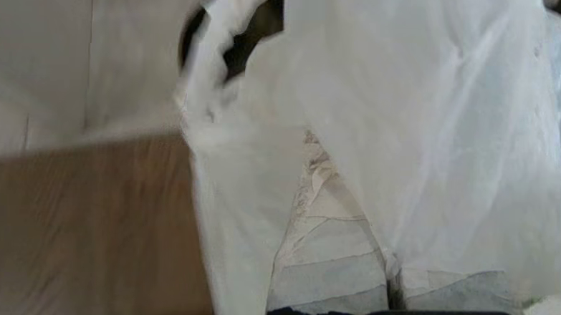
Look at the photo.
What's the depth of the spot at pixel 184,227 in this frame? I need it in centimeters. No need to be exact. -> 75 cm
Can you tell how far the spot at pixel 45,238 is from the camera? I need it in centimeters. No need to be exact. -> 78 cm
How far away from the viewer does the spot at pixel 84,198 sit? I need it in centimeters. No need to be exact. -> 79 cm
